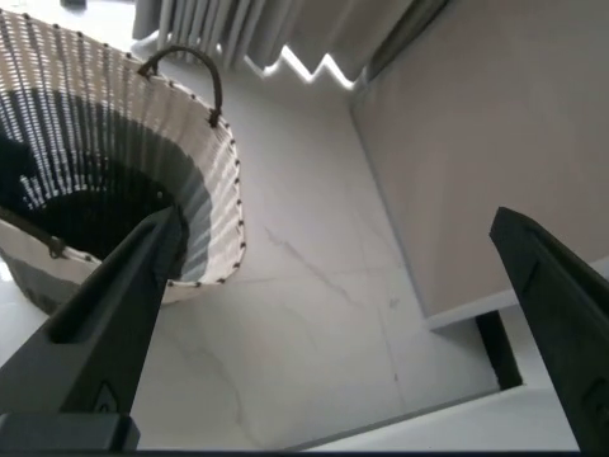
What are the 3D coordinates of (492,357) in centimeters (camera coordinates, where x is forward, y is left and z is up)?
(127.4, -58.6, -40.0)

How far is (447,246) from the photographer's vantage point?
1.167 m

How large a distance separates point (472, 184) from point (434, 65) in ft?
1.225

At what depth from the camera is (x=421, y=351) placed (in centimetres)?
119.3

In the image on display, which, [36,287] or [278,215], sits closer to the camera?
[36,287]

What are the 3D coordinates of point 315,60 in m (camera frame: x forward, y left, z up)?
(1.351, -0.036, 0.555)

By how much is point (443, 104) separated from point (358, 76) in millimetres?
401

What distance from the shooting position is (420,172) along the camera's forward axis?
1238 mm

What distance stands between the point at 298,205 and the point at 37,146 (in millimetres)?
657

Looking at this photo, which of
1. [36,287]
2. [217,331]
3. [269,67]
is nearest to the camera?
[36,287]

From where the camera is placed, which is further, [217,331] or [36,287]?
[217,331]

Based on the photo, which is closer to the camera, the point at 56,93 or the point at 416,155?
the point at 56,93

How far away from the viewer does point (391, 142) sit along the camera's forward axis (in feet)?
4.339

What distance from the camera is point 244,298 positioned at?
1.030 m

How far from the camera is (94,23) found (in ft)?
3.715

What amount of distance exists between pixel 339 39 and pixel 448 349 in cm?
103.1

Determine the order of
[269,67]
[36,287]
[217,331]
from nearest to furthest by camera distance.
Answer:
[36,287], [217,331], [269,67]

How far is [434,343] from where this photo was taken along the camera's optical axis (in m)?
1.220

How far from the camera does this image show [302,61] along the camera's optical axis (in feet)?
4.449

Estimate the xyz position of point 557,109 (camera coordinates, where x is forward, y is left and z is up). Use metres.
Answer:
(0.929, -0.576, 0.270)

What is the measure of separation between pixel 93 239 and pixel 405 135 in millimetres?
923

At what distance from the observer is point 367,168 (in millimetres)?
1370

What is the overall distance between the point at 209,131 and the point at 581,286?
2.067 feet
